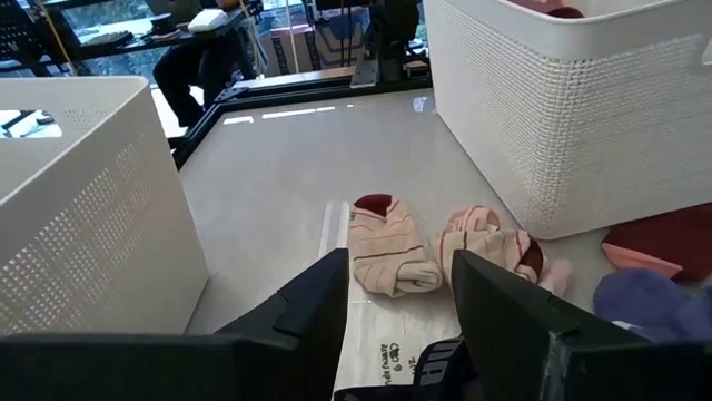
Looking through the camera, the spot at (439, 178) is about 47.3 centimetres away.
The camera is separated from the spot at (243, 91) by 80.6 centimetres.
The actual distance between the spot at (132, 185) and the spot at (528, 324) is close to 27.8 centimetres.
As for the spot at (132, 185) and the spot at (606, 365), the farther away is the spot at (132, 185).
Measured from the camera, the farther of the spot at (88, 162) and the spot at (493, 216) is the spot at (493, 216).
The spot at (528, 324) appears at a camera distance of 6.4 centimetres.
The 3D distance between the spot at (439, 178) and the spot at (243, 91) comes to 54.1 centimetres.
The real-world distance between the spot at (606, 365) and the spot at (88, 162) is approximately 26.5 centimetres.
